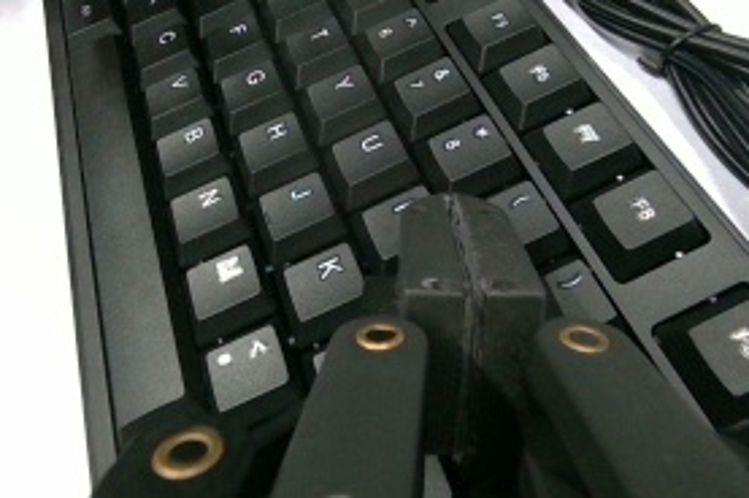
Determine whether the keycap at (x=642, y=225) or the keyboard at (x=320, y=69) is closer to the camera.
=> the keycap
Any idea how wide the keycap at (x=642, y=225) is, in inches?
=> 0.7 in
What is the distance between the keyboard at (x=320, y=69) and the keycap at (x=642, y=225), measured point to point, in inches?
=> 3.2 in
